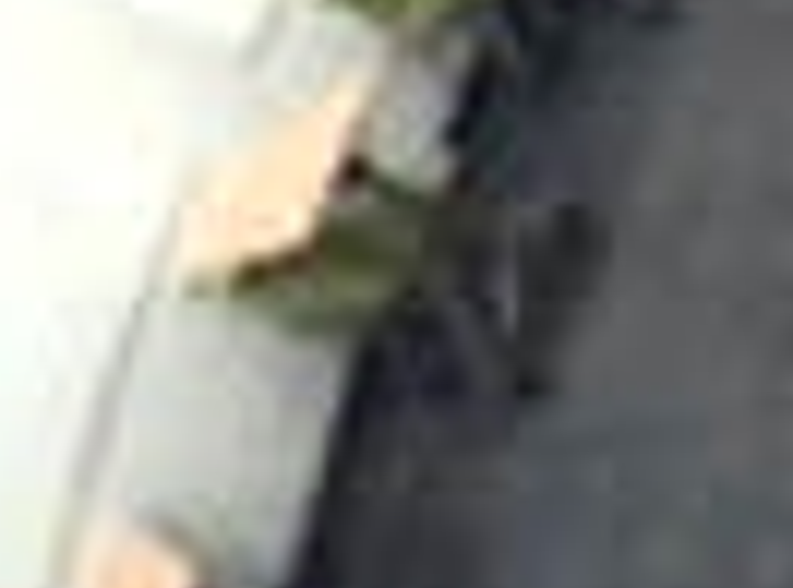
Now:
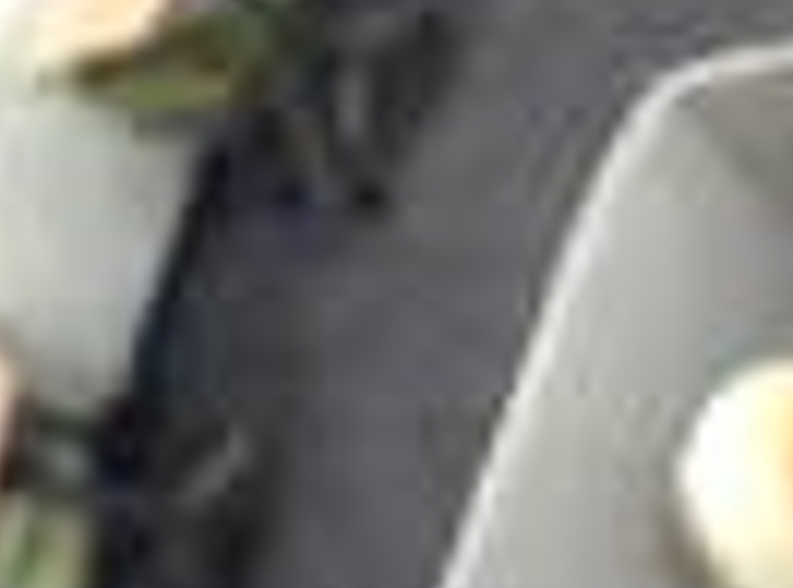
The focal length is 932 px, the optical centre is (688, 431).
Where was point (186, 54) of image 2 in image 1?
[340, 254]
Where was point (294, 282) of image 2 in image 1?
[461, 471]
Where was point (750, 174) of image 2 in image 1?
out of view
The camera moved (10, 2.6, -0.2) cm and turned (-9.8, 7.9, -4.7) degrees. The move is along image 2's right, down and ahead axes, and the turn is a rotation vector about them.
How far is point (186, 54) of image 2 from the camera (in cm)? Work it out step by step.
Same point in image 1: (340, 254)
Lens distortion: too large to triangulate
Depth by eye ≈ 201.7 cm
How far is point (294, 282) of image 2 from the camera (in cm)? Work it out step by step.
Same point in image 1: (461, 471)
Lens distortion: too large to triangulate
Depth by eye ≈ 219.5 cm
